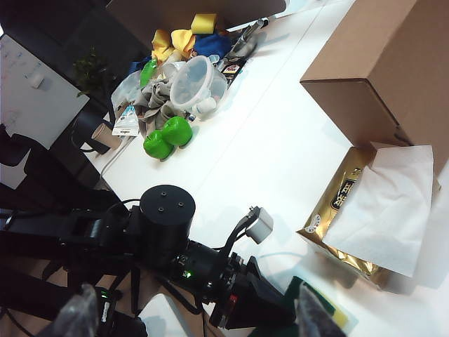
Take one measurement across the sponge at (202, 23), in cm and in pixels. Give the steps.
True size ≈ 8.4 cm
Opposite edges: (191, 23), (215, 23)
Size in pixels = 215 − 191 = 24 px
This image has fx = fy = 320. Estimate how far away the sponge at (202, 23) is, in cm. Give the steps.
Distance from the camera = focal length × true size / size in pixels = 320 × 8.4 / 24 = 112.0 cm
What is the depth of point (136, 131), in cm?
127.2
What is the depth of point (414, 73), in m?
0.306
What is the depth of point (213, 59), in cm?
98.1
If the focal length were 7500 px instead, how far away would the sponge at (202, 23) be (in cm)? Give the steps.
Distance from the camera = focal length × true size / size in pixels = 7500 × 8.4 / 24 = 2625.0 cm
